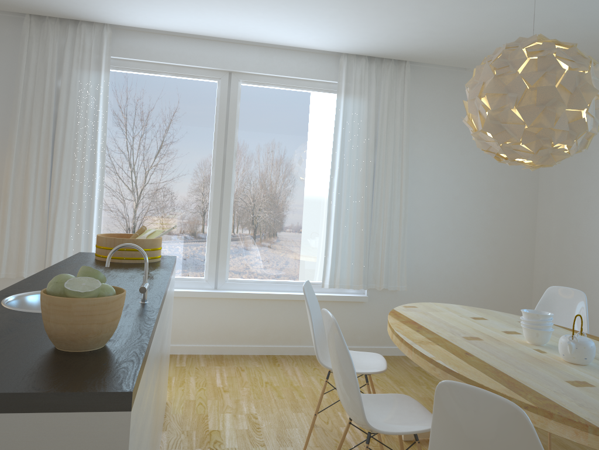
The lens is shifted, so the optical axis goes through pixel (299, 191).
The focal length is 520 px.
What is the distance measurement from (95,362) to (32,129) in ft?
11.3

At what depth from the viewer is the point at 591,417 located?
1.66m

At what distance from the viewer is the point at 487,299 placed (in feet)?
16.3

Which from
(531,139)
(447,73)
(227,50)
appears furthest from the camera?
(447,73)

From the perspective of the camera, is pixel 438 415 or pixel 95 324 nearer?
pixel 95 324

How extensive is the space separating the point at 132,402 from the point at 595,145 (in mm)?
4462

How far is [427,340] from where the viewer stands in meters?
2.52

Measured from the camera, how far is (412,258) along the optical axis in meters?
4.83

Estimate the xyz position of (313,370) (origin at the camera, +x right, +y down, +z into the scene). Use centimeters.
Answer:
(12, 145, 422)

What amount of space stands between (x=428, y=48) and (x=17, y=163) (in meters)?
3.47

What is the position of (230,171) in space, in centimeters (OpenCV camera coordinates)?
(-61, -18, 456)

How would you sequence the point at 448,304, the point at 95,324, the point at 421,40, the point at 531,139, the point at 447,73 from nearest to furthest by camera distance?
1. the point at 95,324
2. the point at 531,139
3. the point at 448,304
4. the point at 421,40
5. the point at 447,73

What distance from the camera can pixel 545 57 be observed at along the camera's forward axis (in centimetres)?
225

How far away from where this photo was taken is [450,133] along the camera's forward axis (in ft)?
16.1

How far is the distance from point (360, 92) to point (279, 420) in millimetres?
2807

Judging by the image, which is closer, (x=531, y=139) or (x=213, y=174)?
(x=531, y=139)

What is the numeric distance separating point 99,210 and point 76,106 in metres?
0.86

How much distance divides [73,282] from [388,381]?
10.8 ft

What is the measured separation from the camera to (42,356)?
1.24 m

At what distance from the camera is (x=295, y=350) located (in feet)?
15.1

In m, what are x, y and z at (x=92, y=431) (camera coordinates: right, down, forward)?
(-0.41, 0.48, 1.04)

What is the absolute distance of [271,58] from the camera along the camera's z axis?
4.58 metres

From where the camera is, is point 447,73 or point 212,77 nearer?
point 212,77
